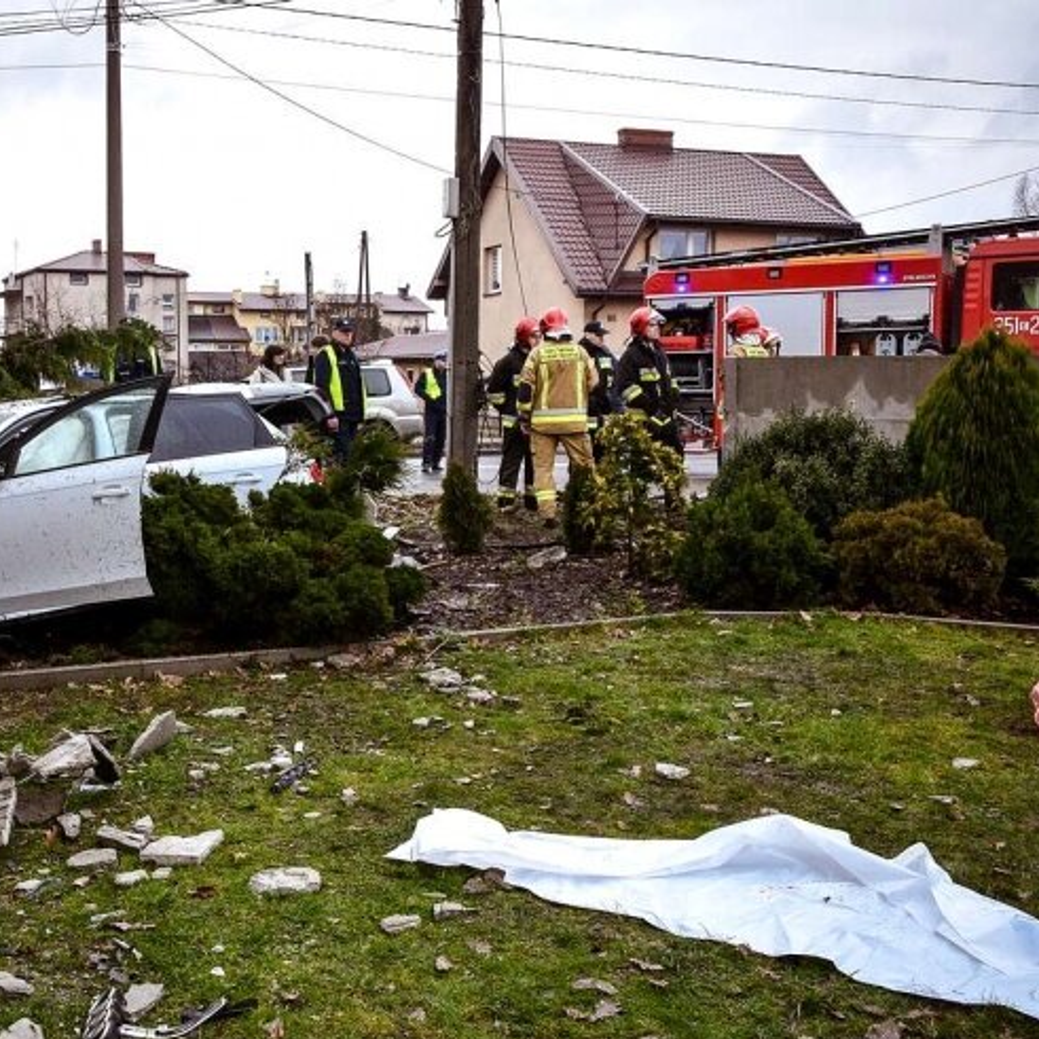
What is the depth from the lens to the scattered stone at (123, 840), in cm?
563.3
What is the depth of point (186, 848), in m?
5.473
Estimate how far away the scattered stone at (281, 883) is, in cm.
509.8
